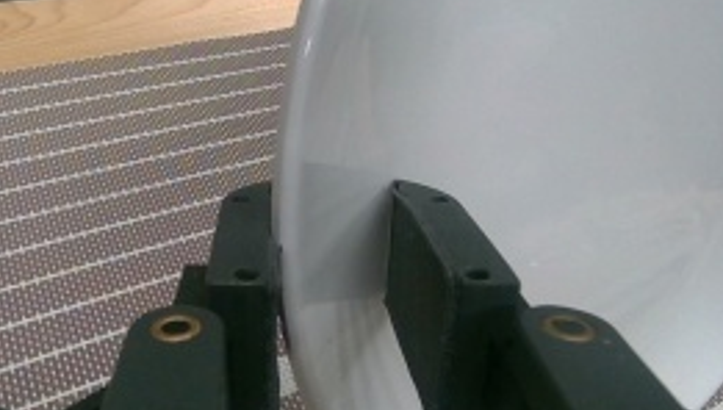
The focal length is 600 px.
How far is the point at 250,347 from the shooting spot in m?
0.076

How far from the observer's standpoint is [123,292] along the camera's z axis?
176mm

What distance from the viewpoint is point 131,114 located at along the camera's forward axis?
22.3cm

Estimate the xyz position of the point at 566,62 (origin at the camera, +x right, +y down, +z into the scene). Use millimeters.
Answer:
(45, -32, 141)

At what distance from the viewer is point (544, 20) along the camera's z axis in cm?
12.9

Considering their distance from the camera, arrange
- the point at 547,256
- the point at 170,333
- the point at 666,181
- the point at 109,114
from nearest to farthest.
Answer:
1. the point at 170,333
2. the point at 547,256
3. the point at 666,181
4. the point at 109,114

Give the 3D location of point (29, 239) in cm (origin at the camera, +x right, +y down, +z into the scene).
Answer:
(-10.6, 1.1, 17.8)

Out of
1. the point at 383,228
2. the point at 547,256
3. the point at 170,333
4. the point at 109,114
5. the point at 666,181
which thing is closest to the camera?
the point at 170,333

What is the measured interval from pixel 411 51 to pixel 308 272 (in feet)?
0.133

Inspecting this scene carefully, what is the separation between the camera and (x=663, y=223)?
189 mm

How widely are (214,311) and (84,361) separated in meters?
0.108

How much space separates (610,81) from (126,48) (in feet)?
0.620

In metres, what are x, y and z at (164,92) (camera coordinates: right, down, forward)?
(-0.080, -0.046, 0.236)

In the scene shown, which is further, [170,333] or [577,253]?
[577,253]

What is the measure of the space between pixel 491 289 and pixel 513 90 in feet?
0.224

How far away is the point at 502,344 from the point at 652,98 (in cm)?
12.2

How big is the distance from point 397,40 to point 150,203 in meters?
0.130

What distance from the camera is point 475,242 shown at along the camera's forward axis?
8.7cm

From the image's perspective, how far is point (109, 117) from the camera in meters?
0.220

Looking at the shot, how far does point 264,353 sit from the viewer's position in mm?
77

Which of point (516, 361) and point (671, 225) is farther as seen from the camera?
point (671, 225)

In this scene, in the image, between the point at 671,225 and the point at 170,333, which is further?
the point at 671,225

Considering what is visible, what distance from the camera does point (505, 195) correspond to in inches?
5.88
